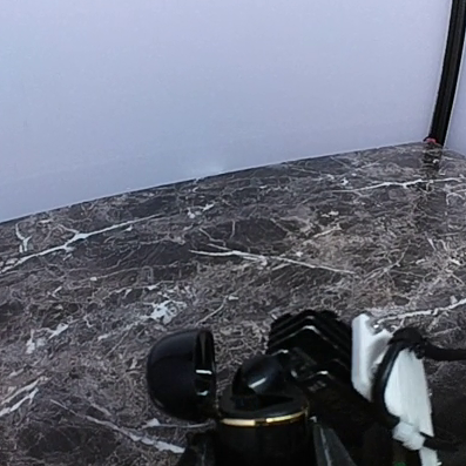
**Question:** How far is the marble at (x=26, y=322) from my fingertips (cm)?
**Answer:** 29.7 centimeters from the fingertips.

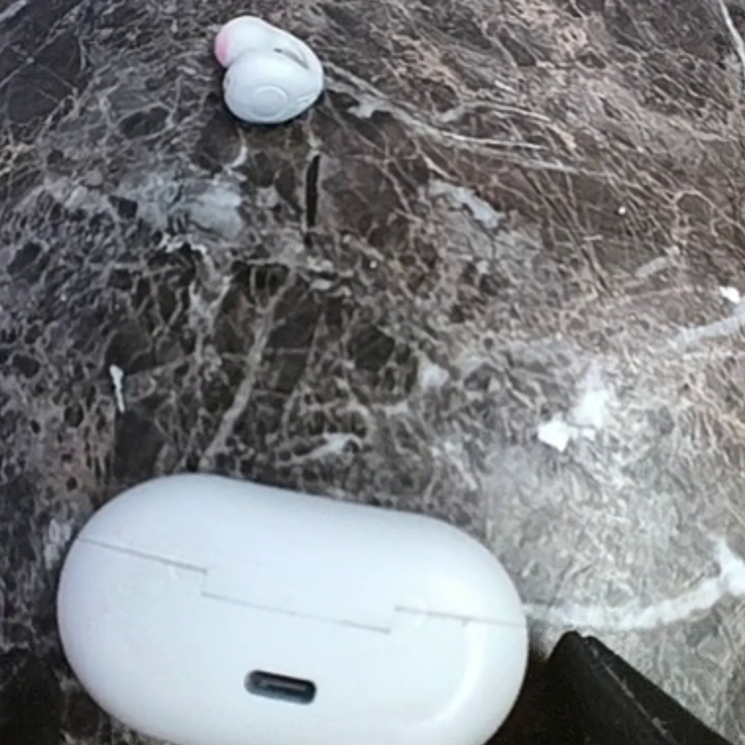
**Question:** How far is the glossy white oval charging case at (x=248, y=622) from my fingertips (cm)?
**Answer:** 2.3 centimeters from the fingertips.

